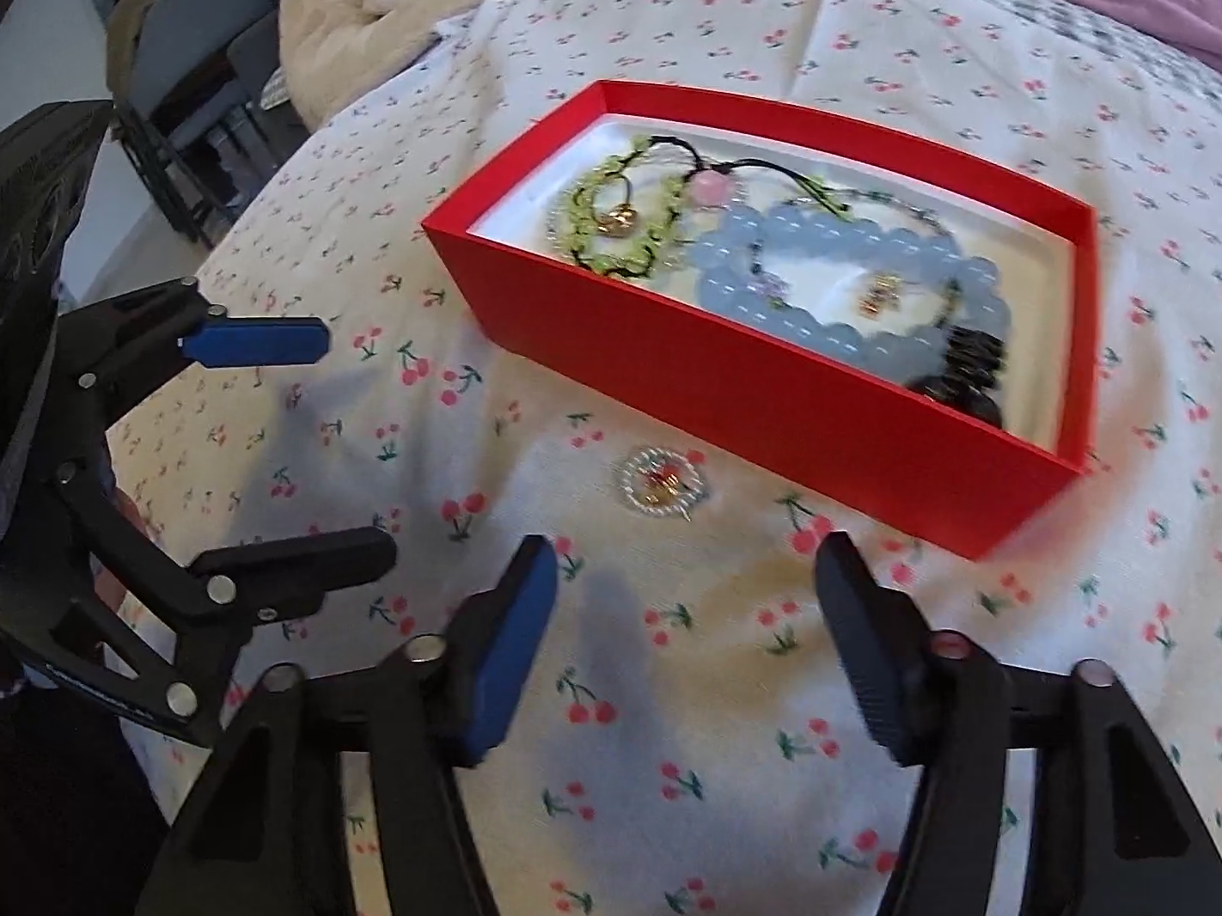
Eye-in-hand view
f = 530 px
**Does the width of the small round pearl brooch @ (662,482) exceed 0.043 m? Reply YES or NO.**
NO

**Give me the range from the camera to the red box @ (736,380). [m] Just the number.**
0.115

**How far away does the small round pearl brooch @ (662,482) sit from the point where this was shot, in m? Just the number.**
0.146

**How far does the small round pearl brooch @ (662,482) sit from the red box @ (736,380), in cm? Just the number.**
4.5

